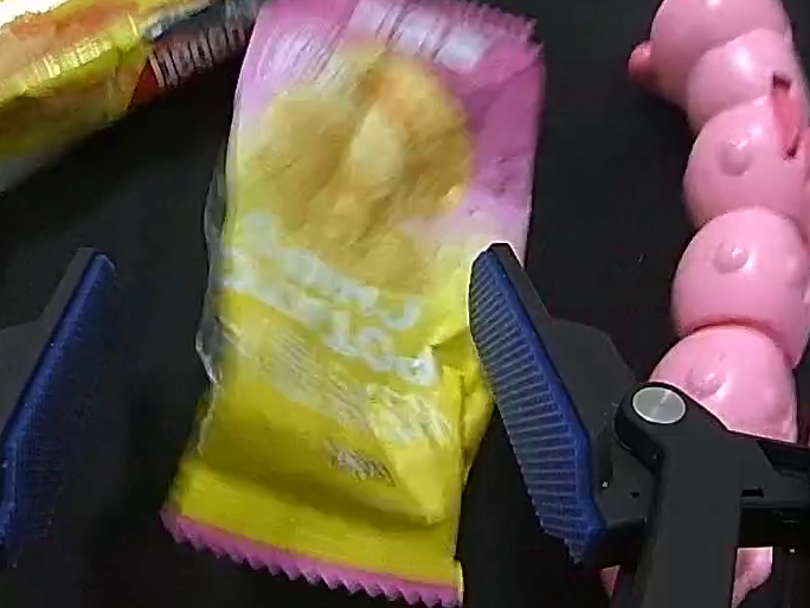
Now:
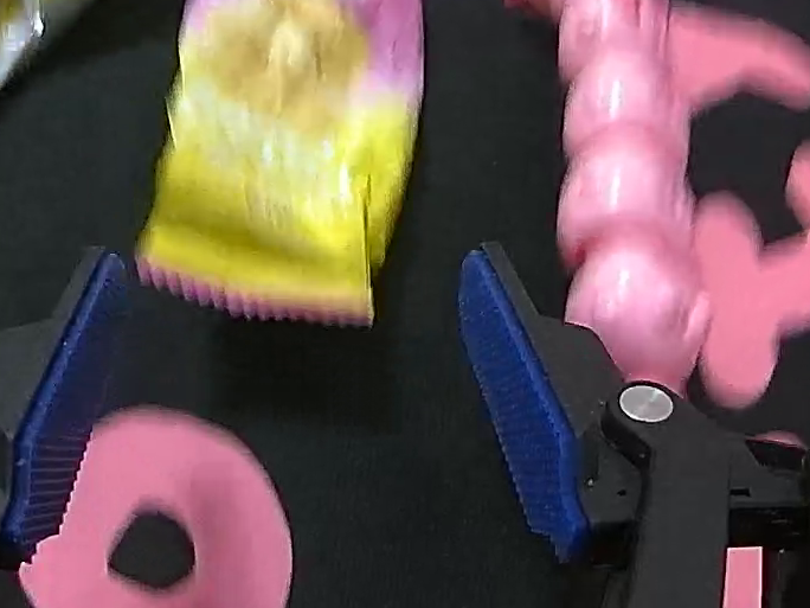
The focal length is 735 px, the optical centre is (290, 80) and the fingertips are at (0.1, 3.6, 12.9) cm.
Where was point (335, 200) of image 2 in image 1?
[424, 414]
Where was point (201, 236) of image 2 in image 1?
[256, 484]
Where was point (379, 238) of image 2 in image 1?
[471, 454]
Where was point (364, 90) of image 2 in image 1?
[462, 218]
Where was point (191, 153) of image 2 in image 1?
[252, 365]
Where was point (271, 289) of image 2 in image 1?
[342, 556]
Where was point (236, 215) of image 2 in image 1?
[304, 460]
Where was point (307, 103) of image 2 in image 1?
[390, 237]
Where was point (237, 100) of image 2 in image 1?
[305, 241]
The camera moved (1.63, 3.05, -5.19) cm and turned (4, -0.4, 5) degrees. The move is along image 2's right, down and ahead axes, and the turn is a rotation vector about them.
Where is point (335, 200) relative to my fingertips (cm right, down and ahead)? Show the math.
In image 1: (424, 414)
Lens distortion: large, but it has little effect on this depth
Without the rotation = (424, 414) rotated by (-4, 0.4, -5) degrees = (466, 465)
Shift in y = 465 - 200 = 265 px
Pixels from centre = 465 - 80 = 385 px
Depth = (focal length × move down - pixels from centre × move ahead) / shift = (735 × 3.05 - 385 × (-5.19)) / 265 = (2241.75 - (-1998.15)) / 265 = 4239.9 / 265 = 16.0 cm
Right of the camera = (x - centre x) × depth / focal length = (335 - 290) × 16.0 / 735 = 1.0 cm
Down from the camera = (y - centre y) × depth / focal length = (200 - 80) × 16.0 / 735 = 2.6 cm
From the fingertips = (right, down, depth) - fingertips = (1.0, 2.6, 16.0) - (0.1, 3.6, 12.9) = (0.9, -1.0, 3.1) cm
Is that point where the fingertips would close? no
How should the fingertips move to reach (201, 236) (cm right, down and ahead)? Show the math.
In image 1: (256, 484)
Lens distortion: too large to triangulate
Estimated depth ≈ 14.2 cm
Right of the camera = (x - centre x) × depth / focal length = (201 - 290) × 14.2 / 735 = -1.7 cm
Down from the camera = (y - centre y) × depth / focal length = (236 - 80) × 14.2 / 735 = 3.0 cm
From the fingertips = (right, down, depth) - fingertips = (-1.7, 3.0, 14.2) - (0.1, 3.6, 12.9) = (-1.8, -0.6, 1.3) cm
Is that point where the fingertips would close? maybe
